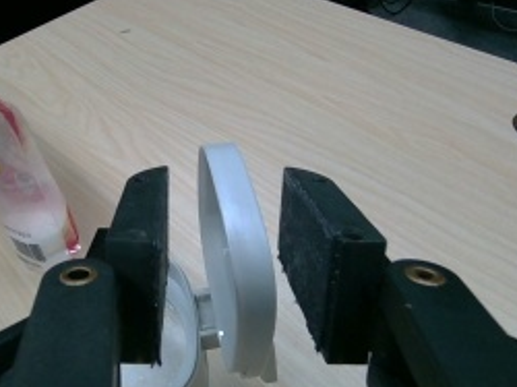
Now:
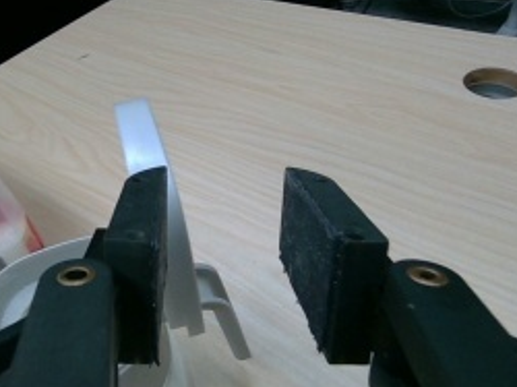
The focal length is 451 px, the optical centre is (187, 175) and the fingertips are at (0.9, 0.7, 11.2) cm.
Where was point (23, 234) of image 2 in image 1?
[63, 226]
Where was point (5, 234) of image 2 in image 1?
[45, 224]
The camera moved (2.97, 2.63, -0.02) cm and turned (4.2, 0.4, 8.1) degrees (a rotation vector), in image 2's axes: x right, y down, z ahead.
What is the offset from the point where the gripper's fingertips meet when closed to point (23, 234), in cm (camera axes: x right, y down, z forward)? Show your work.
Same point in image 1: (63, 226)
Lens distortion: small
Corrected for the turn = (63, 226) rotated by (-4.2, -0.4, -8.1) degrees = (69, 277)
Parallax in x = 69 - 23 = 46 px
Pixels from centre = 69 - 187 = -118 px
Depth = (focal length * move right - pixels from centre * move ahead) / parallax = (451 * 2.97 - (-118) * (-0.02)) / 46 = (1339.47 - 2.36) / 46 = 1337.11 / 46 = 29.1 cm
Right of the camera = (x - centre x) * depth / focal length = (23 - 187) * 29.1 / 451 = -10.6 cm
Down from the camera = (y - centre y) * depth / focal length = (234 - 175) * 29.1 / 451 = 3.8 cm
Offset = (right, down, depth) - fingertips = (-10.6, 3.8, 29.1) - (0.9, 0.7, 11.2) = (-11.5, 3.1, 17.9) cm
Between the fingers? no
